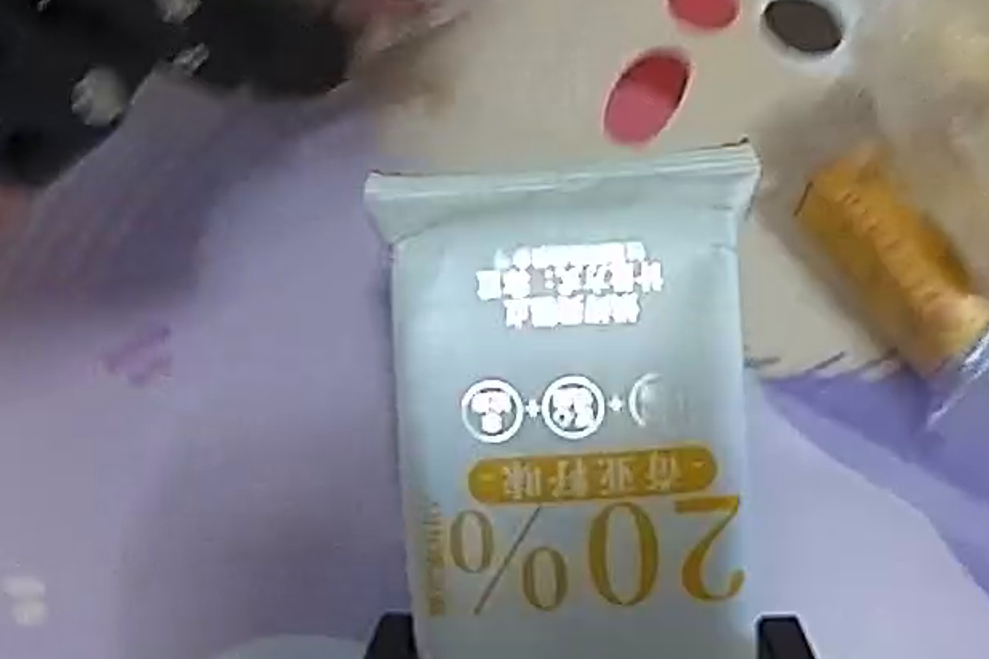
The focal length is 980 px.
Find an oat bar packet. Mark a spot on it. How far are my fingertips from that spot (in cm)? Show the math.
Where the fingertips would meet: pixel (595, 657), depth ≈ 12.9 cm
Oat bar packet: pixel (585, 568), depth ≈ 10.8 cm
Ahead = object depth - fingertip depth = 10.8 - 12.9 = -2.1 cm
Right of the fingertips ≈ -0.1 cm
Down from the fingertips ≈ -1.6 cm
Total distance = √(ahead² + right² + down²) = √((-2.1)² + (-0.1)² + (-1.6)²) = 2.6 cm
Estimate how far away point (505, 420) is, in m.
0.112
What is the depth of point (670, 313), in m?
0.113
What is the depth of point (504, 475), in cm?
11.1
